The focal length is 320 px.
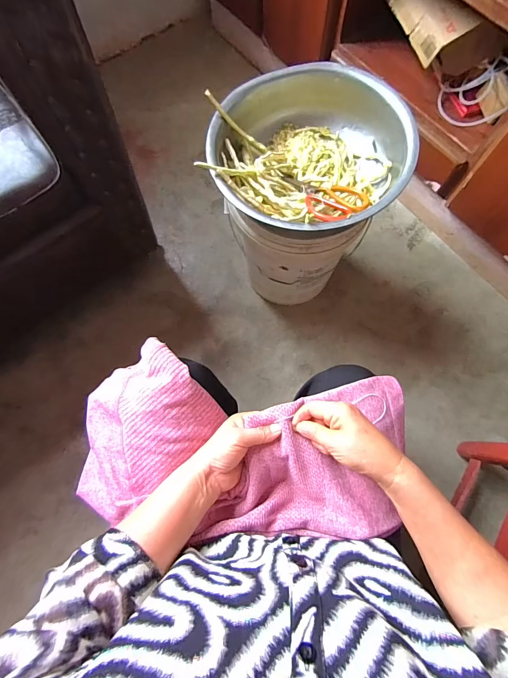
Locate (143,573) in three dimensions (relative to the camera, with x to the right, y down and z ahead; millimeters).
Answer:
(-111, 236, 326)

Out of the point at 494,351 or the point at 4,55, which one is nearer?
the point at 4,55

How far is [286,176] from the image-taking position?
618 millimetres

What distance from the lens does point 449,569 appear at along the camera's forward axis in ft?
1.01

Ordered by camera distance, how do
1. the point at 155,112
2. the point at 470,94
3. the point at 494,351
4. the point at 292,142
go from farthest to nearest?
the point at 155,112
the point at 494,351
the point at 470,94
the point at 292,142

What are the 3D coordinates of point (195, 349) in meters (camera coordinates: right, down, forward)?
(-0.159, 0.029, 0.877)

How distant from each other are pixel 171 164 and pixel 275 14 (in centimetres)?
50.4

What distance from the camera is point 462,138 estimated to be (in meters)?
0.78

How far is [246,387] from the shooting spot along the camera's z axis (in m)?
0.84

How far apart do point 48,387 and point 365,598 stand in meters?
0.85

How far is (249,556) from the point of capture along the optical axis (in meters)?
0.34

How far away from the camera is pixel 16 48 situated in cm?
38.6

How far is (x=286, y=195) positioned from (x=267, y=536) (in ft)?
1.81

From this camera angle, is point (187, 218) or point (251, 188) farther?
point (187, 218)

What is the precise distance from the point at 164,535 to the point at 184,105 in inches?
49.31

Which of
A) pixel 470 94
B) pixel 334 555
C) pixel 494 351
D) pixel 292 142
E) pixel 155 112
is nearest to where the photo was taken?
pixel 334 555

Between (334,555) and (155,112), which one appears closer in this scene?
(334,555)

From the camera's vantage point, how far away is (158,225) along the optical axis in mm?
982

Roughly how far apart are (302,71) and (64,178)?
0.47m

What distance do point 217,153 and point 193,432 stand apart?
46.9cm

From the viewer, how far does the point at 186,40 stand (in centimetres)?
116.7

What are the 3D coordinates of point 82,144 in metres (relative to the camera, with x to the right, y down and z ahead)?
(-0.279, -0.317, 0.526)

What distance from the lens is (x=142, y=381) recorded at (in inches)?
16.59
